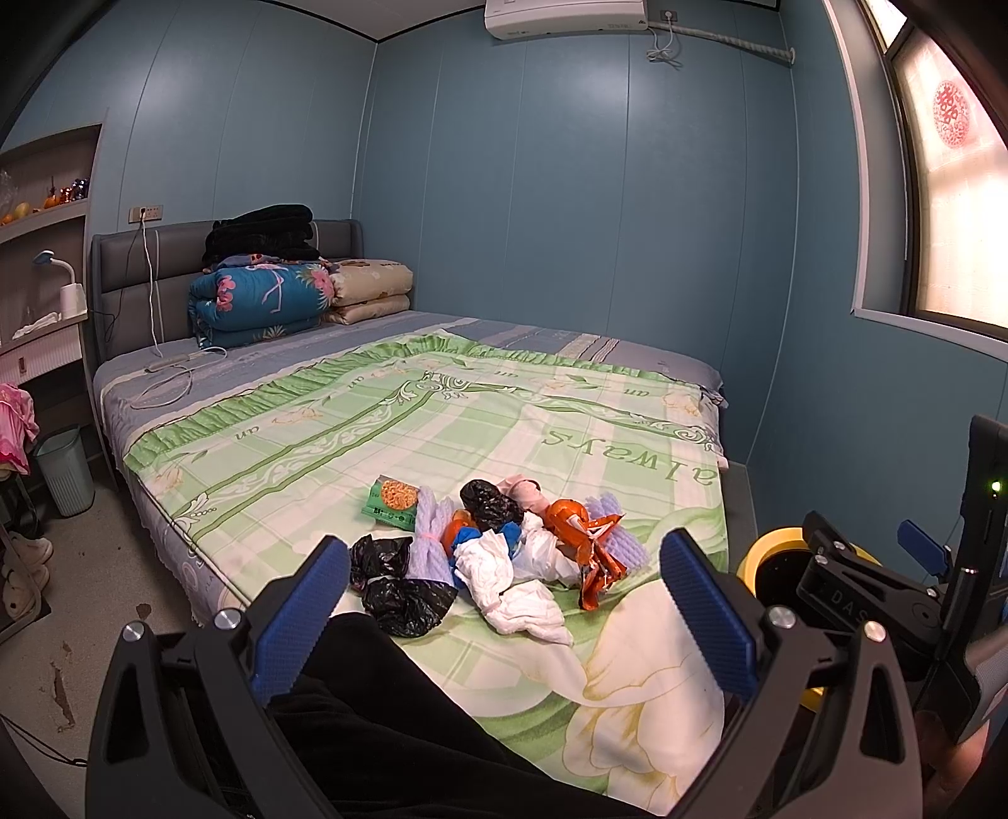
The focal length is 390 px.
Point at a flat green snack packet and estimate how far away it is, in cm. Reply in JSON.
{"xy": [391, 501], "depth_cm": 45.9}
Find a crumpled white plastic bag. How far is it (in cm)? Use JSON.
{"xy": [527, 608], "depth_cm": 34.0}
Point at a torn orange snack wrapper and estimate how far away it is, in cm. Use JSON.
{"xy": [589, 545], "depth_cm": 39.7}
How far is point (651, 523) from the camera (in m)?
0.506
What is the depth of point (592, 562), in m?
0.381
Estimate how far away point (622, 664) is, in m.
0.299
